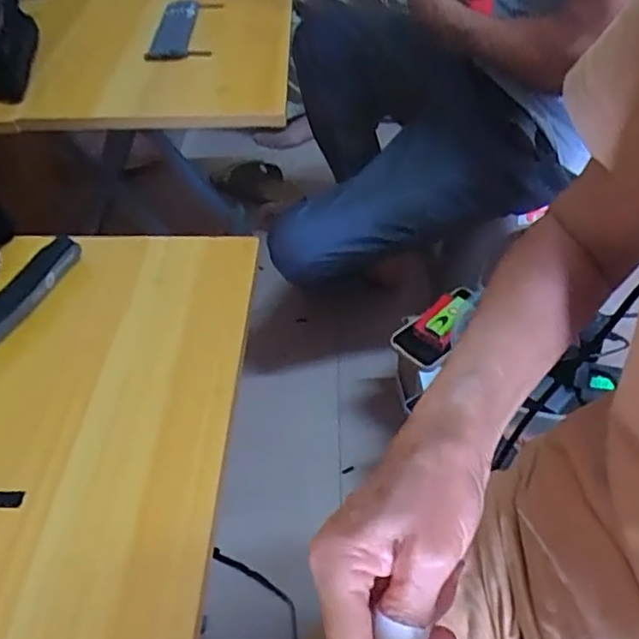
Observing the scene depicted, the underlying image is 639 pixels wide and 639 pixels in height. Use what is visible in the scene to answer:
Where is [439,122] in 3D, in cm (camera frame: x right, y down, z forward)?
(15.9, -25.8, 78.4)

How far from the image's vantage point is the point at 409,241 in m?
0.81

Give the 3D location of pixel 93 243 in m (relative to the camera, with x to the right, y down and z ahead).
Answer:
(-0.191, -0.064, 0.509)

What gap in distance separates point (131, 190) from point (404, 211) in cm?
62.5

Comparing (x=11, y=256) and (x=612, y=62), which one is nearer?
(x=612, y=62)

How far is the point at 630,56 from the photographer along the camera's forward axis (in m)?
0.26

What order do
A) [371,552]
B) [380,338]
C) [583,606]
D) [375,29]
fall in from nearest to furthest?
[371,552]
[583,606]
[375,29]
[380,338]

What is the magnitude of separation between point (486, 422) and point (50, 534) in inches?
9.88

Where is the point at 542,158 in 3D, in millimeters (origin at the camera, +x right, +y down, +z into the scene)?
(309, -223, 816)

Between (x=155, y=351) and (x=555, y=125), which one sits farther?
(x=555, y=125)

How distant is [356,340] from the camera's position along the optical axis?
1.17 m

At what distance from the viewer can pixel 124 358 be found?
427 mm

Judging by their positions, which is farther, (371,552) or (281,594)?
(281,594)

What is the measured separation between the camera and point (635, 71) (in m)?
0.26

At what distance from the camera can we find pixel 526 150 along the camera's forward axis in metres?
0.81

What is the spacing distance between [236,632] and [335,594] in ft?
1.96

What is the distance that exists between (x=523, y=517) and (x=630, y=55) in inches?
10.42

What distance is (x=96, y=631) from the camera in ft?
0.95

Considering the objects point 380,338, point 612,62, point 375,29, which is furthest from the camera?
point 380,338

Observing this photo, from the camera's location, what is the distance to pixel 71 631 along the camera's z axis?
29.1 centimetres

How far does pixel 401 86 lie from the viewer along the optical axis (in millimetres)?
1033

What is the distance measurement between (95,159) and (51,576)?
89.8 cm

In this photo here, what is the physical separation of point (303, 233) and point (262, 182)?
601 mm
